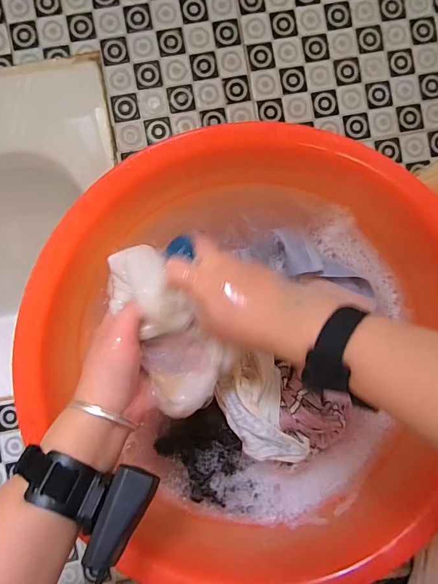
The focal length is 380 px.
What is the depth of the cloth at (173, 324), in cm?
34.4
